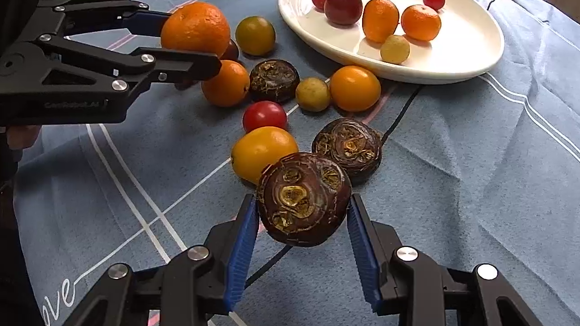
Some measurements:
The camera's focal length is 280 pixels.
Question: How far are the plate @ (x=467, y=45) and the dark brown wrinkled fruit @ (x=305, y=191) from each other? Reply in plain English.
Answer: The plate @ (x=467, y=45) and the dark brown wrinkled fruit @ (x=305, y=191) sit about 26.2 cm from each other.

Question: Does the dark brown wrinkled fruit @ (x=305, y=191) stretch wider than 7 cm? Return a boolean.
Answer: false

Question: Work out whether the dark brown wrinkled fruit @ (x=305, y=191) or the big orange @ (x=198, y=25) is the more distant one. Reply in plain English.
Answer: For the dark brown wrinkled fruit @ (x=305, y=191) versus the big orange @ (x=198, y=25), the deeper object is the big orange.

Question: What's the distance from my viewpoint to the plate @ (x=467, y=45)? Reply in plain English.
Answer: The distance from the camera to the plate @ (x=467, y=45) is 25.8 cm.

